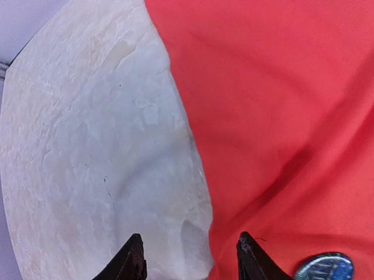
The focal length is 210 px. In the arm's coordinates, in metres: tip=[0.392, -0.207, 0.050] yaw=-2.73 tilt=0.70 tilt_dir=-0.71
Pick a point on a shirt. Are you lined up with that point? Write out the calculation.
Shirt: at (275, 116)
Going straight down, the gripper lands at: (210, 224)
Error right in the image ≈ 0.047 m
Error up in the image ≈ 0.069 m
Image right, in the arm's axes = (cos(yaw), sin(yaw)) = (cos(-2.73), sin(-2.73)) = (-0.916, -0.400)
Image up, in the arm's axes = (-sin(yaw), cos(yaw)) = (0.400, -0.916)
Move = error right × image right + error up × image up = 0.047 × (-0.916, -0.400) + 0.069 × (0.400, -0.916) = (-0.015, -0.082) m
New position = tip + move = (0.392, -0.207) + (-0.015, -0.082) = (0.377, -0.289) m
Length of the move = √((-0.015)² + (-0.082)²) = 0.083 m
Lined up (within 0.02 m)? 0.083 ≥ 0.02, so no
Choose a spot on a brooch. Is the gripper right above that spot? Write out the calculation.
Brooch: at (324, 269)
Going straight down, the gripper lands at: (210, 224)
Error right in the image ≈ 0.080 m
Error up in the image ≈ -0.035 m
Image right, in the arm's axes = (cos(yaw), sin(yaw)) = (cos(-2.73), sin(-2.73)) = (-0.916, -0.400)
Image up, in the arm's axes = (-sin(yaw), cos(yaw)) = (0.400, -0.916)
Move = error right × image right + error up × image up = 0.080 × (-0.916, -0.400) + (-0.035) × (0.400, -0.916) = (-0.087, 0.000) m
New position = tip + move = (0.392, -0.207) + (-0.087, 0.000) = (0.305, -0.207) m
Length of the move = √((-0.087)² + 0.000²) = 0.087 m
Lined up (within 0.02 m)? 0.087 ≥ 0.02, so no
